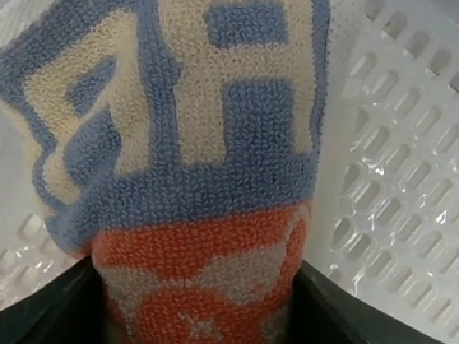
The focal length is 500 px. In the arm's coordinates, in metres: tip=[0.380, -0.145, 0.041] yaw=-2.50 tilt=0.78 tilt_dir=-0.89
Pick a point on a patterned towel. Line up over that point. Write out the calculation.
Patterned towel: at (166, 65)
Spot straight below the gripper: (192, 267)
Error right in the picture ≈ -0.003 m
Error up in the picture ≈ 0.051 m
Picture right, in the arm's axes = (cos(yaw), sin(yaw)) = (cos(-2.50), sin(-2.50)) = (-0.801, -0.598)
Picture up, in the arm's axes = (-sin(yaw), cos(yaw)) = (0.598, -0.801)
Move = error right × picture right + error up × picture up = -0.003 × (-0.801, -0.598) + 0.051 × (0.598, -0.801) = (0.033, -0.039) m
Goal = tip + move = (0.380, -0.145) + (0.033, -0.039) = (0.413, -0.184) m
Distance to move = √(0.033² + (-0.039)²) = 0.051 m
Already lined up (within 0.02 m)? 0.051 ≥ 0.02, so no
